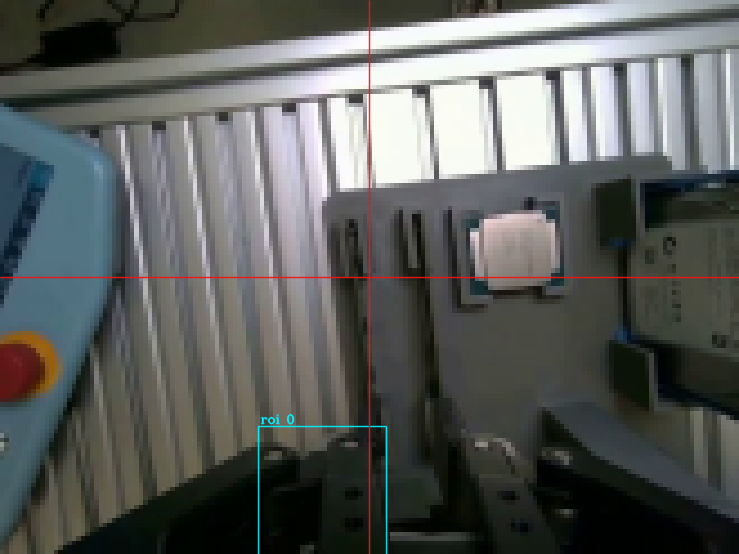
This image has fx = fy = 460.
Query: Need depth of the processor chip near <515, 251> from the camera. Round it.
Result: 10 in
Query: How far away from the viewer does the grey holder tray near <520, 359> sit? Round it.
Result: 11 in
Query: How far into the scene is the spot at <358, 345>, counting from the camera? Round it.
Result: 11 in
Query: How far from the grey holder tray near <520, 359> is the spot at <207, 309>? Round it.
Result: 8 in
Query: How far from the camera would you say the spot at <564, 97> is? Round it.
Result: 11 in
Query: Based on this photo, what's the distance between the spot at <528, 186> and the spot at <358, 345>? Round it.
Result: 5 in
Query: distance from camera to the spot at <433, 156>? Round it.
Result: 11 in
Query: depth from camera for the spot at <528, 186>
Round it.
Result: 11 in
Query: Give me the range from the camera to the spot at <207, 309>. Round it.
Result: 11 in
